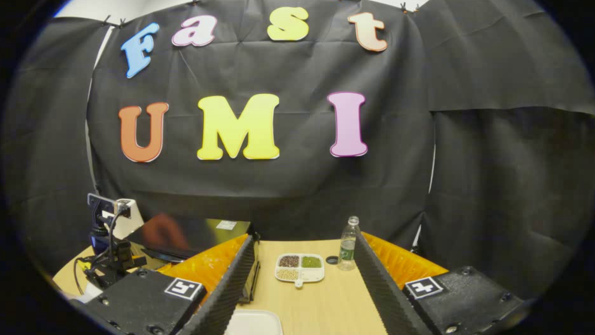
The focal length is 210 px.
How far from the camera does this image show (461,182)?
648 mm

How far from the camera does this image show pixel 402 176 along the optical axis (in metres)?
0.86

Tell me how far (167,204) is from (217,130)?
452 millimetres

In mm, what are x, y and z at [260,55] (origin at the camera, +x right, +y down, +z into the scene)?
(-170, -564, 766)

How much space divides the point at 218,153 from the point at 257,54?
0.53 m

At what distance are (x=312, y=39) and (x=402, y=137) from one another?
2.213ft

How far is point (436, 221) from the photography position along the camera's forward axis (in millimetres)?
786

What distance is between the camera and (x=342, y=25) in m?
0.75

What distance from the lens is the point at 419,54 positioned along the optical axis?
2.467 feet

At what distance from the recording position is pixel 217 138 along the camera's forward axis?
0.79 meters

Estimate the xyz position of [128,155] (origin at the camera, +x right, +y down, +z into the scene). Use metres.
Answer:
(-0.828, -0.055, 0.733)

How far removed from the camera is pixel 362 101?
2.649 feet

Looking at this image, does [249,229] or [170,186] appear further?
[170,186]

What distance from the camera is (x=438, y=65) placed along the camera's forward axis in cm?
67.9

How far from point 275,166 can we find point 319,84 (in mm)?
441

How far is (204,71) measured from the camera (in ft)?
2.40

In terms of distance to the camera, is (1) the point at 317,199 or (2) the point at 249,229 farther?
(1) the point at 317,199

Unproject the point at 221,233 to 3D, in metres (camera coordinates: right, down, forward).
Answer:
(-0.221, 0.219, 0.535)

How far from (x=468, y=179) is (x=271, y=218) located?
0.88 meters

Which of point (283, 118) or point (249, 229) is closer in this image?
point (249, 229)

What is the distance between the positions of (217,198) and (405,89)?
1035 millimetres
